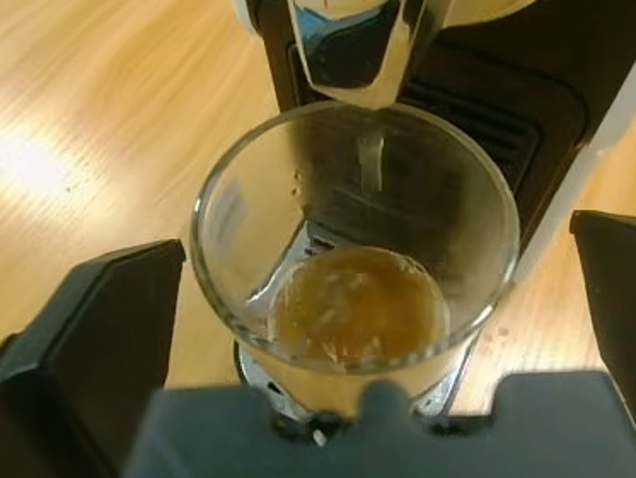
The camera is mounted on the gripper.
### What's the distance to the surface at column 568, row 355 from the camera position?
0.201 metres

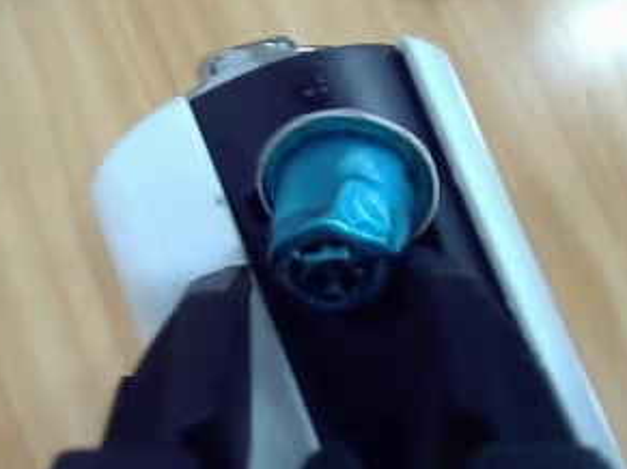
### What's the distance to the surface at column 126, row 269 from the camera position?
0.152 metres

